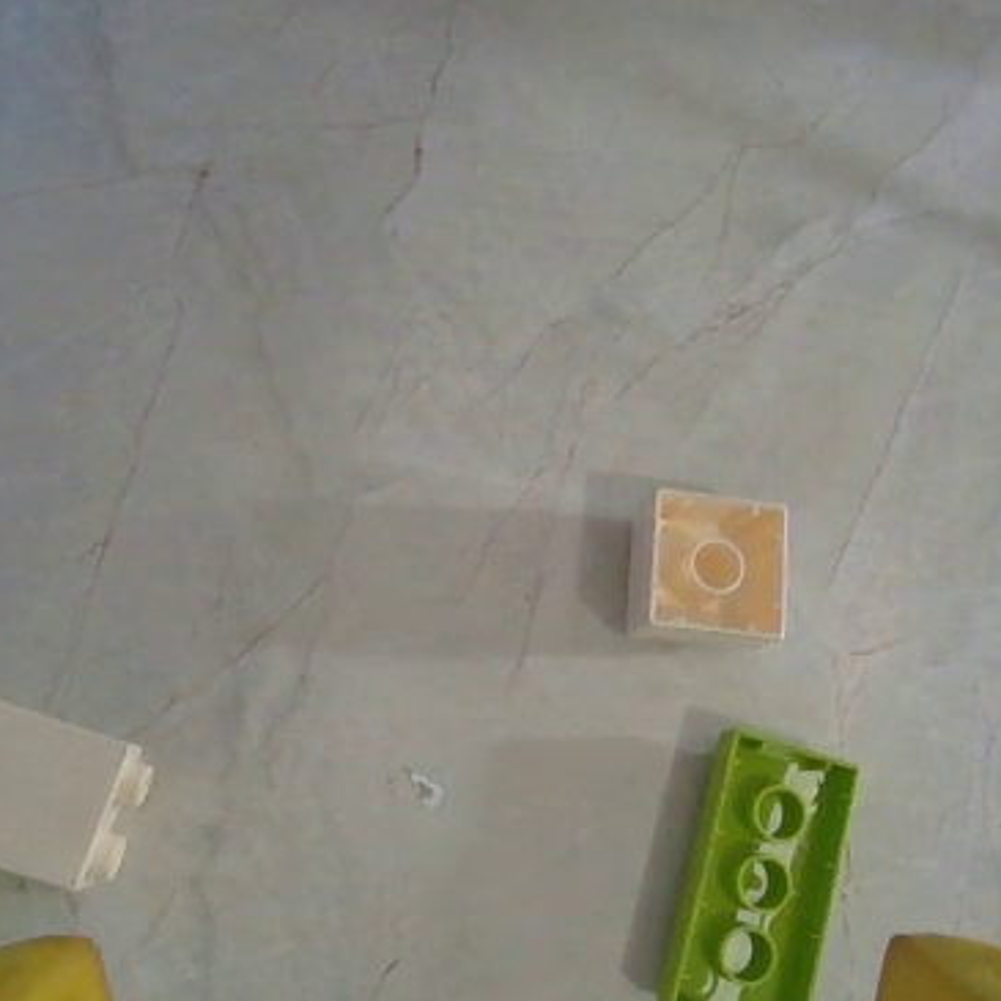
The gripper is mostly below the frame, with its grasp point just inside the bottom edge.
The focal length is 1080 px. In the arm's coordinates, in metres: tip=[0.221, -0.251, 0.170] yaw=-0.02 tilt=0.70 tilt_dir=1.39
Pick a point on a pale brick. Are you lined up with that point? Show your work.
Pale brick: pixel (26, 788)
Going straight down, the gripper lands at: (392, 909)
Gap right in the picture: about -0.076 m
Gap up in the picture: about 0.025 m
Picture right, in the arm's axes = (cos(yaw), sin(yaw)) = (cos(-0.02), sin(-0.02)) = (1.000, -0.020)
Picture up, in the arm's axes = (-sin(yaw), cos(yaw)) = (0.020, 1.000)
Move = gap right * picture right + gap up * picture up = -0.076 * (1.000, -0.020) + 0.025 * (0.020, 1.000) = (-0.075, 0.027) m
New position = tip + move = (0.221, -0.251) + (-0.075, 0.027) = (0.146, -0.224) m
Length of the move = sqrt((-0.075)^2 + 0.027^2) = 0.080 m
Lined up (within 0.02 m)? 0.080 >= 0.02, so no
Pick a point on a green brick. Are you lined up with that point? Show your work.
Green brick: pixel (755, 881)
Going straight down, the gripper lands at: (392, 909)
Gap right in the picture: about 0.082 m
Gap up in the picture: about 0.006 m
Picture right, in the arm's axes = (cos(yaw), sin(yaw)) = (cos(-0.02), sin(-0.02)) = (1.000, -0.020)
Picture up, in the arm's axes = (-sin(yaw), cos(yaw)) = (0.020, 1.000)
Move = gap right * picture right + gap up * picture up = 0.082 * (1.000, -0.020) + 0.006 * (0.020, 1.000) = (0.082, 0.004) m
New position = tip + move = (0.221, -0.251) + (0.082, 0.004) = (0.303, -0.247) m
Length of the move = sqrt(0.082^2 + 0.004^2) = 0.082 m
Lined up (within 0.02 m)? 0.082 >= 0.02, so no
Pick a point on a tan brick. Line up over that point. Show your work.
Tan brick: pixel (714, 563)
Going straight down, the gripper lands at: (392, 909)
Gap right in the picture: about 0.070 m
Gap up in the picture: about 0.075 m
Picture right, in the arm's axes = (cos(yaw), sin(yaw)) = (cos(-0.02), sin(-0.02)) = (1.000, -0.020)
Picture up, in the arm's axes = (-sin(yaw), cos(yaw)) = (0.020, 1.000)
Move = gap right * picture right + gap up * picture up = 0.070 * (1.000, -0.020) + 0.075 * (0.020, 1.000) = (0.072, 0.074) m
New position = tip + move = (0.221, -0.251) + (0.072, 0.074) = (0.293, -0.177) m
Length of the move = sqrt(0.072^2 + 0.074^2) = 0.103 m
Already lined up (within 0.02 m)? 0.103 >= 0.02, so no
